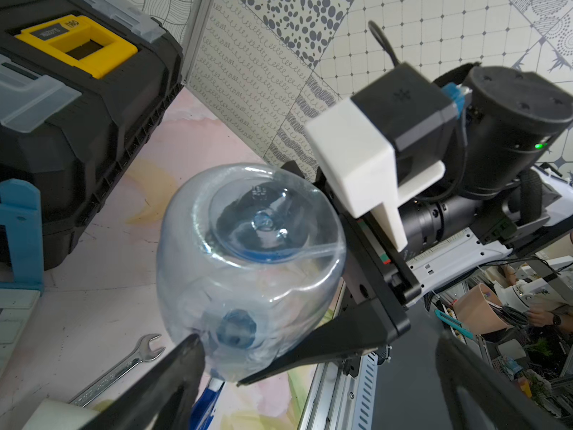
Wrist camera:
**Is a leftward sweep from the image centre the one that risks meeting the black toolbox at [67, 126]?
A) no
B) yes**
B

**If I nudge the wrench at [141, 354] horizontally to increase its separation from the gripper, does it move left or right?
A) right
B) left**
B

**Hooking the black toolbox at [67, 126] and towing it leftward across the picture would take it which way, toward the centre or away from the centre?
A) toward the centre
B) away from the centre**
B

